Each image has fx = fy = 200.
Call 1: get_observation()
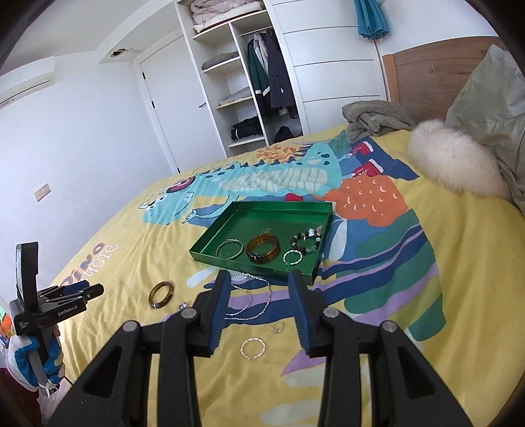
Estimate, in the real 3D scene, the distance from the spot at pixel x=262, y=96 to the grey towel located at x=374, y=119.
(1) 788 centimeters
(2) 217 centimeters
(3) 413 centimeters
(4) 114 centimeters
4
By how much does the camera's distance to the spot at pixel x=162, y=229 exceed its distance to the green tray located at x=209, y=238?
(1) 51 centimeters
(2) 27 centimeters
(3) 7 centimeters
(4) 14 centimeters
4
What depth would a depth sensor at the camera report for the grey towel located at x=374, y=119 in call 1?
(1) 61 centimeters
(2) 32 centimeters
1
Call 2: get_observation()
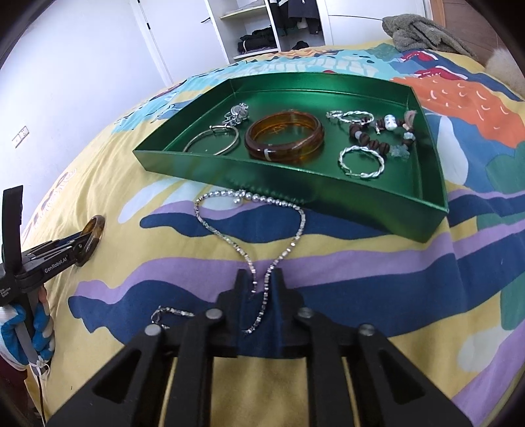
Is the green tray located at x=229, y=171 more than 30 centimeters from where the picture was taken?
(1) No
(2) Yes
1
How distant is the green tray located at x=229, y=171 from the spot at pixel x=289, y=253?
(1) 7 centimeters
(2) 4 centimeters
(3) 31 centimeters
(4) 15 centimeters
1
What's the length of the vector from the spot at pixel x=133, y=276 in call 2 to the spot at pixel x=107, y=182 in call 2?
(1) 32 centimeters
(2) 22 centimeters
2
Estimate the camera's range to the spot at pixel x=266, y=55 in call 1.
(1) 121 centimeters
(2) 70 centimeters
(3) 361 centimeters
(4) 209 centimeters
1
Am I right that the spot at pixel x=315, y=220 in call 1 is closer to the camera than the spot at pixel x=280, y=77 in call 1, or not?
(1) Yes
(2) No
1
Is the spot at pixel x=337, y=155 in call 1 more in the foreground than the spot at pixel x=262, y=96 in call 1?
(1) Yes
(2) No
1
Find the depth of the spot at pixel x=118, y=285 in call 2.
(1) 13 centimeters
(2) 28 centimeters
1
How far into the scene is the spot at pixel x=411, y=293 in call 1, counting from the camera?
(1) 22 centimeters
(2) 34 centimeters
1
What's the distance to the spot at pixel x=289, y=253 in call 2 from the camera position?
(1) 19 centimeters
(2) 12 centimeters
2
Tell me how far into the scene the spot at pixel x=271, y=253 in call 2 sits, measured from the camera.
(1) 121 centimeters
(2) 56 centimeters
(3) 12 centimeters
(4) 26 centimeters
3
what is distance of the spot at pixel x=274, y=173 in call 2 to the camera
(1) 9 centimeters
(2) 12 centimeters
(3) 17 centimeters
2
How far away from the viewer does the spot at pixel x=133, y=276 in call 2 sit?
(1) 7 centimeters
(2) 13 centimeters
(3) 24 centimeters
2
